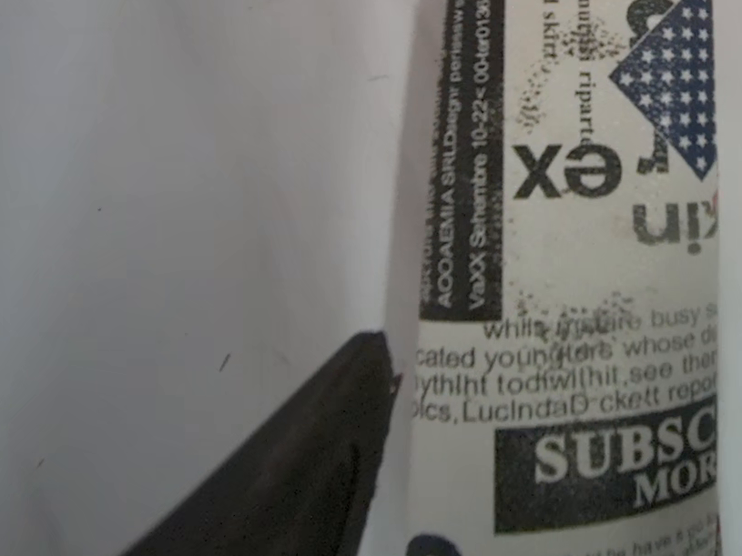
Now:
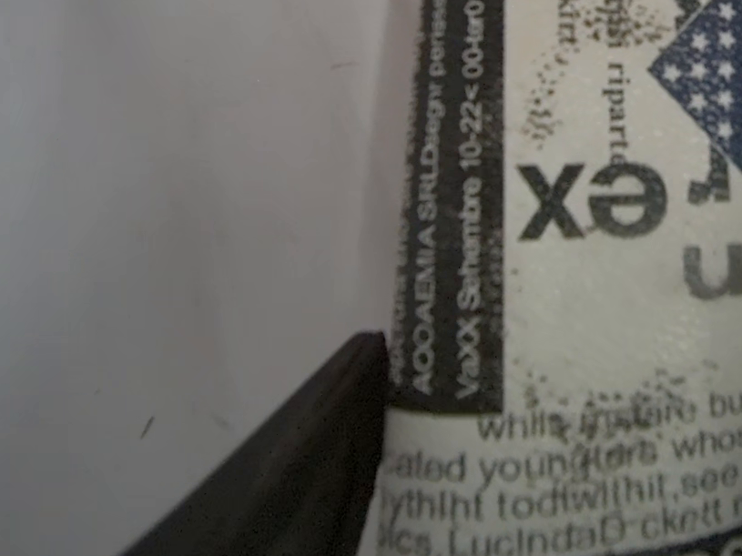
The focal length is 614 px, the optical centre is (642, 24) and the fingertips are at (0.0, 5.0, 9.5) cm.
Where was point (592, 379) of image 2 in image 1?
[565, 297]
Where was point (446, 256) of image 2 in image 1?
[462, 209]
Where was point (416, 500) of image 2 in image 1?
[440, 382]
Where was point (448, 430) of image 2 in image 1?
[462, 332]
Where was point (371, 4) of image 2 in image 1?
[401, 29]
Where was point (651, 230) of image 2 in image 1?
[610, 192]
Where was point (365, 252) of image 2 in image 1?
[394, 222]
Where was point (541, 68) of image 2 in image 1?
[530, 76]
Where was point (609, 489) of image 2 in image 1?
[577, 375]
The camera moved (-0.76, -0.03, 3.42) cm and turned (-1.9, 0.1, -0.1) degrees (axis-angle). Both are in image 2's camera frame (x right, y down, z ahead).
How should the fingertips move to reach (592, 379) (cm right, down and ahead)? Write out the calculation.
Match in image 1: (565, 297)
Lens distortion: small
Without the rotation = (565, 297) rotated by (1.9, -0.1, 0.1) degrees = (565, 273)
Parallax in y = 273 − 379 = -106 px
Pixels from centre = 273 − 24 = 249 px
Depth = (focal length × move down − pixels from centre × move ahead) ÷ parallax = (614 × (-0.03) − 249 × 3.42) ÷ (-106) = (-18.42 − 851.58) ÷ (-106) = -870 ÷ (-106) = 8.2 cm
Right of the camera ≈ -0.7 cm
Down from the camera ≈ 4.4 cm
Offset = (right, down, depth) − fingertips = (-0.7, 4.4, 8.2) − (0.0, 5.0, 9.5) = (-0.7, -0.6, -1.3) cm
If I closed now, would that point be between the fingertips? maybe
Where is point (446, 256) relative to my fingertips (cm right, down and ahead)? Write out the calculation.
Match in image 1: (462, 209)
Lens distortion: small
Without the rotation = (462, 209) rotated by (1.9, -0.1, 0.1) degrees = (462, 187)
Parallax in y = 187 − 256 = -69 px
Pixels from centre = 187 − 24 = 163 px
Depth = (focal length × move down − pixels from centre × move ahead) ÷ parallax = (614 × (-0.03) − 163 × 3.42) ÷ (-69) = (-18.42 − 557.46) ÷ (-69) = -575.88 ÷ (-69) = 8.3 cm
Right of the camera ≈ -2.7 cm
Down from the camera ≈ 2.9 cm
Offset = (right, down, depth) − fingertips = (-2.7, 2.9, 8.3) − (0.0, 5.0, 9.5) = (-2.7, -2.1, -1.2) cm
If I closed now, would that point be between the fingertips? no
